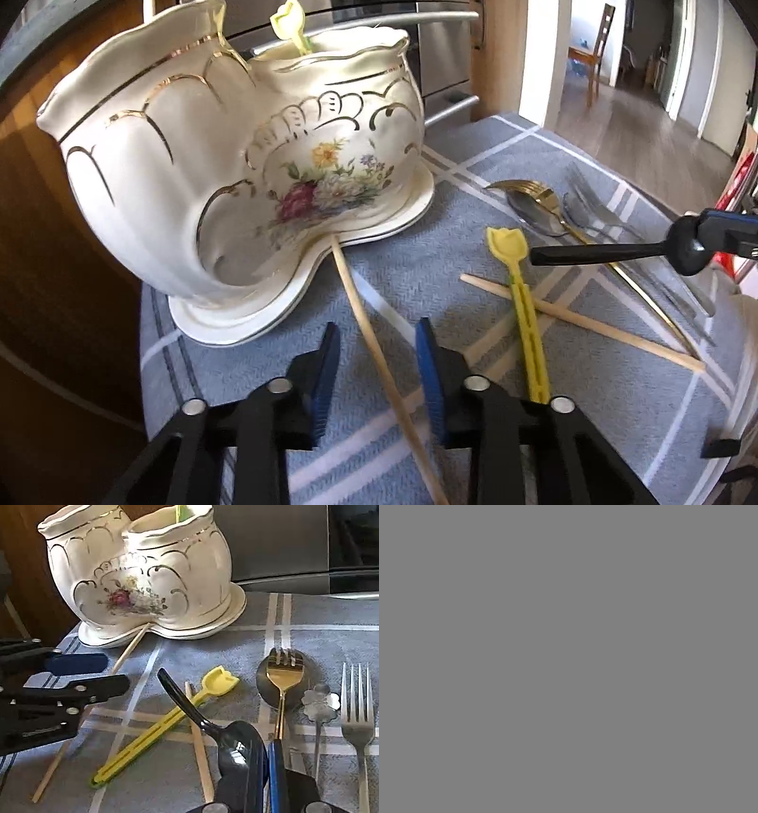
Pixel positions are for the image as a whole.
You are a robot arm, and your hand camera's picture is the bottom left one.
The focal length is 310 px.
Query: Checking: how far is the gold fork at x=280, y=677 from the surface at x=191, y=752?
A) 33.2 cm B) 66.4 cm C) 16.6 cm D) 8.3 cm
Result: D)
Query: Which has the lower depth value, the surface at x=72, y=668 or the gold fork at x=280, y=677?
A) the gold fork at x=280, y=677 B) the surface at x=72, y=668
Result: A)
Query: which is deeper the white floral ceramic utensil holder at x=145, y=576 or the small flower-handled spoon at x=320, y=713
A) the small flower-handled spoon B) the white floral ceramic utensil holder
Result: B)
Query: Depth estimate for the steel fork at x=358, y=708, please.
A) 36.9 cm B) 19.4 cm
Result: B)
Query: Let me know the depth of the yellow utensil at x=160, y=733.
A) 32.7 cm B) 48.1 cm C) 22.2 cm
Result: C)
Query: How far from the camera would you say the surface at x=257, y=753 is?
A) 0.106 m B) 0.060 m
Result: A)
